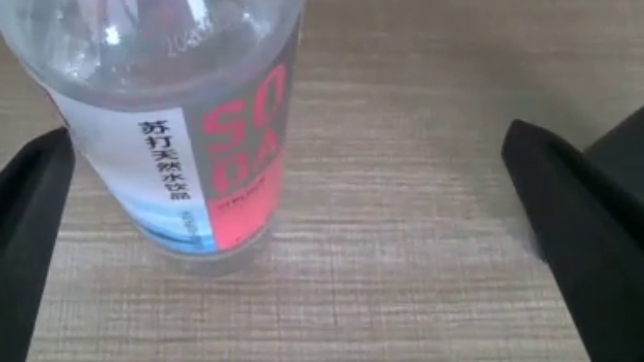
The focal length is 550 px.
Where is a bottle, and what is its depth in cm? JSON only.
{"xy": [161, 74], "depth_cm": 8.7}
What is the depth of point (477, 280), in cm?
22.3
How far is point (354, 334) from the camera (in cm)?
21.7
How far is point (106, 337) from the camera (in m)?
0.221
